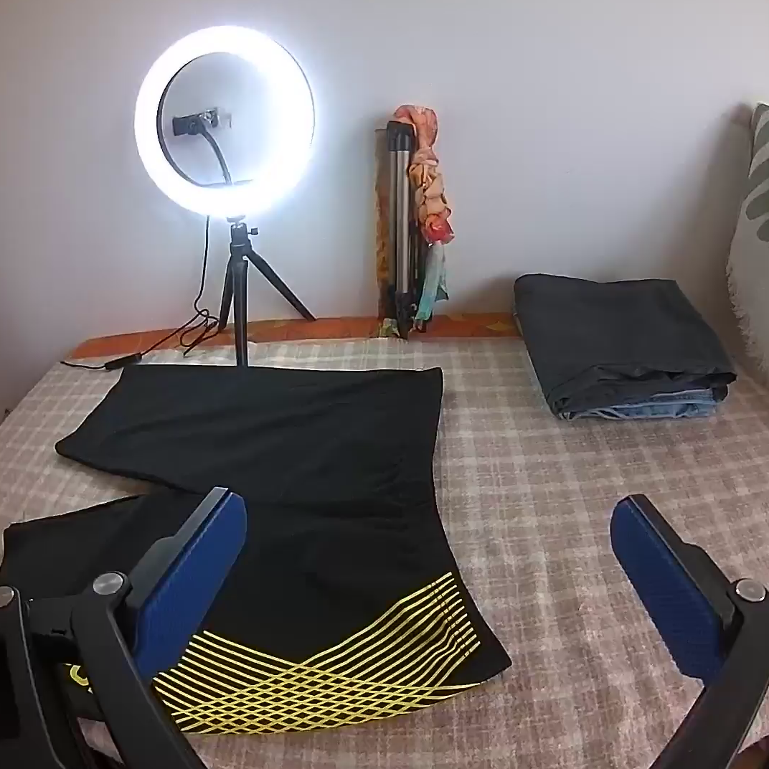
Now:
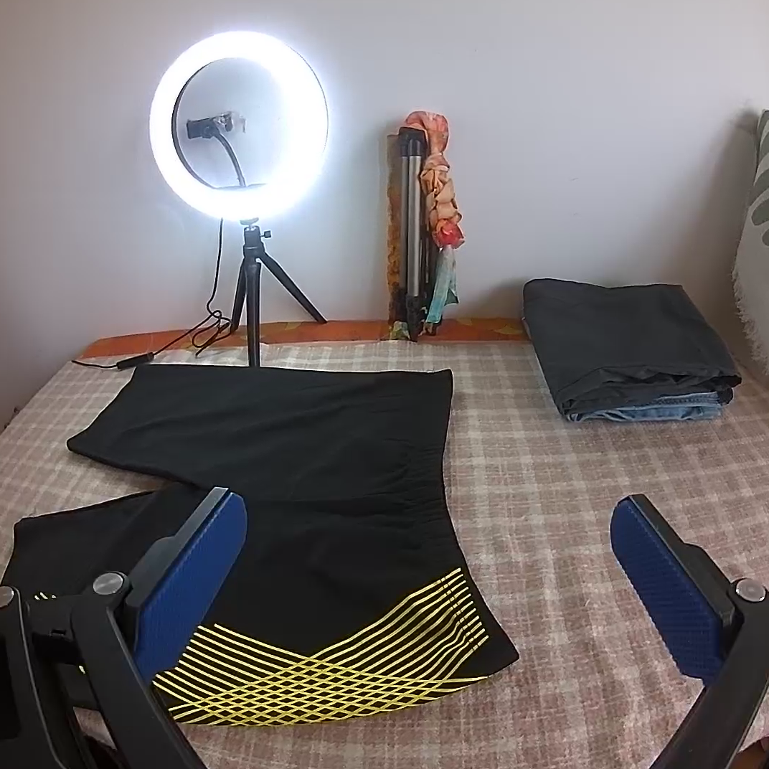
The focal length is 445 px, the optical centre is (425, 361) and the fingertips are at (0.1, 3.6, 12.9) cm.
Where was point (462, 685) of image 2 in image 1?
[454, 692]
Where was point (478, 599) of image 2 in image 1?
[469, 604]
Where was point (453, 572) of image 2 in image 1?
[443, 576]
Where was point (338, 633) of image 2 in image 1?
[329, 639]
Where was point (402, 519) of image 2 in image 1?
[395, 521]
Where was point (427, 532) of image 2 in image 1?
[420, 535]
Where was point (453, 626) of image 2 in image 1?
[444, 632]
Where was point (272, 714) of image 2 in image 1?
[263, 722]
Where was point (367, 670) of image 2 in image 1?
[357, 677]
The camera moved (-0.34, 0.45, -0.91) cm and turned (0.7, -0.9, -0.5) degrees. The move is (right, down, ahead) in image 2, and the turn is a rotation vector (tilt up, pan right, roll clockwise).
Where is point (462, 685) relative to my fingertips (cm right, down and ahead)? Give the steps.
Match in image 1: (454, 692)
Lens distortion: too large to triangulate
Depth ≈ 23.8 cm
Right of the camera ≈ 2.5 cm
Down from the camera ≈ 21.6 cm
Offset = (right, down, depth) - fingertips = (2.5, 21.6, 23.8) - (0.1, 3.6, 12.9) = (2.4, 18.0, 10.9) cm
Would closing now pinch that exact spot? no
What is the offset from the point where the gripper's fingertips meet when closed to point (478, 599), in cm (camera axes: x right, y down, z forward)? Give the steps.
Match in image 1: (469, 604)
Lens distortion: too large to triangulate
Depth ≈ 29.4 cm
Right of the camera ≈ 3.9 cm
Down from the camera ≈ 17.6 cm
Offset = (right, down, depth) - fingertips = (3.9, 17.6, 29.4) - (0.1, 3.6, 12.9) = (3.8, 14.0, 16.5) cm
Would closing now pinch that exact spot? no
